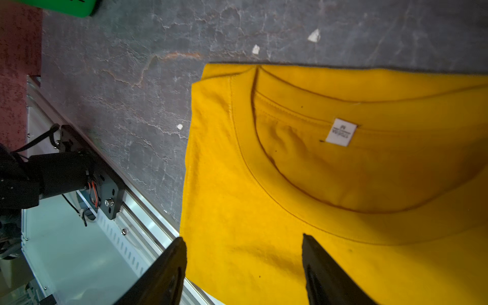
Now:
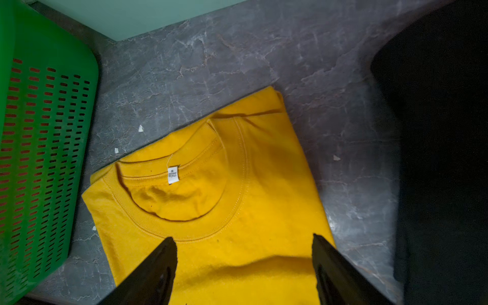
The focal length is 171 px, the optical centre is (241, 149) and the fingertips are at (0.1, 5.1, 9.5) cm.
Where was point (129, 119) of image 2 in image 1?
[304, 12]
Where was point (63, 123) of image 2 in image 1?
out of view
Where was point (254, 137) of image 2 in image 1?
out of view
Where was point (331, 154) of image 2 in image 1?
out of view
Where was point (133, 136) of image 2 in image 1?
[294, 42]
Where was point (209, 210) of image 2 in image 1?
[365, 210]
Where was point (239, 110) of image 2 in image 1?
out of view
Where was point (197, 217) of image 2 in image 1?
[334, 205]
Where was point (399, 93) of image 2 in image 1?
out of view
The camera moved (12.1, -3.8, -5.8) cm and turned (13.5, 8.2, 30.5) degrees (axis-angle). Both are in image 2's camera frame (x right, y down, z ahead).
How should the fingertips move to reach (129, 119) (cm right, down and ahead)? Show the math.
In image 1: (304, 12)
Lens distortion: small
With the camera's turn undone = (304, 12) rotated by (-13.5, -8.2, -30.5) degrees = (216, 64)
Shift in x = 216 − 129 = 87 px
Pixels from centre = 216 − 241 = -25 px
Depth = (focal length × move right − pixels from centre × move ahead) ÷ shift = (171 × 12.1 − (-25) × (-5.8)) ÷ 87 = (2069.1 − 145) ÷ 87 = 1924.1 ÷ 87 = 22.1 cm
Right of the camera ≈ -14.4 cm
Down from the camera ≈ -3.6 cm
From the fingertips = (right, down, depth) − fingertips = (-14.4, -3.6, 22.1) − (0.1, 5.1, 9.5) = (-14.5, -8.7, 12.6) cm
Would the fingertips close on that exact spot? no
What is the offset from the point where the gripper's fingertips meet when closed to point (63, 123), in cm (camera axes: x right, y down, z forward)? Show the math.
In image 1: out of view, so can't triangulate
Depth ≈ 19.4 cm
Right of the camera ≈ -20.2 cm
Down from the camera ≈ -2.7 cm
From the fingertips = (right, down, depth) − fingertips = (-20.2, -2.7, 19.4) − (0.1, 5.1, 9.5) = (-20.3, -7.8, 9.9) cm
Would the fingertips close on that exact spot? no
